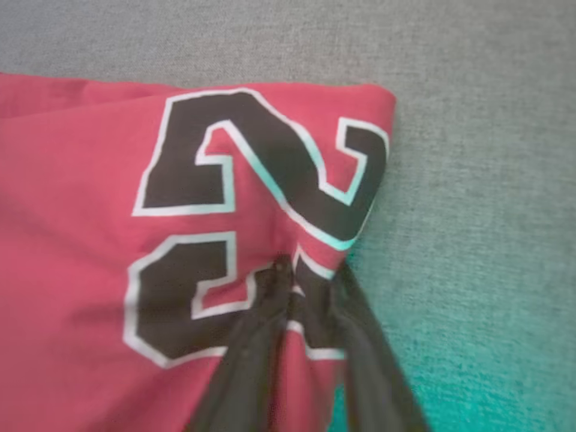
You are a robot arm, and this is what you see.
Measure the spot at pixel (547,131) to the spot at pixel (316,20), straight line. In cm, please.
9.5 centimetres
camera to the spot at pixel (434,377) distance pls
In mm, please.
79 millimetres
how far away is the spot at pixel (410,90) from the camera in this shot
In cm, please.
10.5 centimetres
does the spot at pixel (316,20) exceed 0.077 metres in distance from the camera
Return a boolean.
true
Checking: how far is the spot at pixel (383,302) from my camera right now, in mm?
88 millimetres
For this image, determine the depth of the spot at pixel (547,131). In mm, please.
89 millimetres
